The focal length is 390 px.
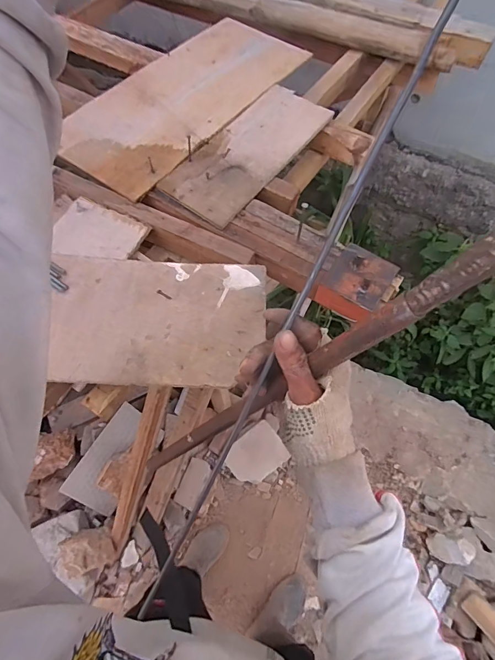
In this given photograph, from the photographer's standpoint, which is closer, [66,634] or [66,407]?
[66,634]

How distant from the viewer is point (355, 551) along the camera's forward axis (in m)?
0.32

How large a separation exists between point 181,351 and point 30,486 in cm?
108.7

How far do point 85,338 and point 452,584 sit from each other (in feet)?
4.51

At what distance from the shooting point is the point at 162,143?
72.5 cm

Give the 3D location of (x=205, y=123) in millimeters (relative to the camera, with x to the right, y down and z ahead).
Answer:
(-80, -398, 746)

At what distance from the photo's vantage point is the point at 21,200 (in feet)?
0.87

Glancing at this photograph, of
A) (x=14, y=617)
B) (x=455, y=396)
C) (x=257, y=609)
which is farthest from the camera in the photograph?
(x=455, y=396)

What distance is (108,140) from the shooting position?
719mm

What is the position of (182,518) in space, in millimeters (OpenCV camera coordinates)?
(-216, 623, 1284)

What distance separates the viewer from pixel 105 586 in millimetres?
1188

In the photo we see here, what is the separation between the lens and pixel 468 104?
1.41 meters

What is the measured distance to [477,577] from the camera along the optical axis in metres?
1.26

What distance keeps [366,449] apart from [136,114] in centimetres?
127.8

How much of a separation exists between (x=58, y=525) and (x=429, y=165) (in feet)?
6.08

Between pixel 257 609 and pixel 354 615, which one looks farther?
pixel 257 609

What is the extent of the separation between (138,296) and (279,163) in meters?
0.36

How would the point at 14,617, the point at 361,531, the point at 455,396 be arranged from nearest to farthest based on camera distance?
1. the point at 14,617
2. the point at 361,531
3. the point at 455,396

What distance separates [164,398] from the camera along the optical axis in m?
0.96

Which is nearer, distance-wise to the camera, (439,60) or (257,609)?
(439,60)

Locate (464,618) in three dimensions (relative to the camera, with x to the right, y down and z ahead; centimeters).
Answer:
(66.3, 88.1, 118.2)

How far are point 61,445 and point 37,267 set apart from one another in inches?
43.92

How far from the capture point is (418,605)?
0.32 m
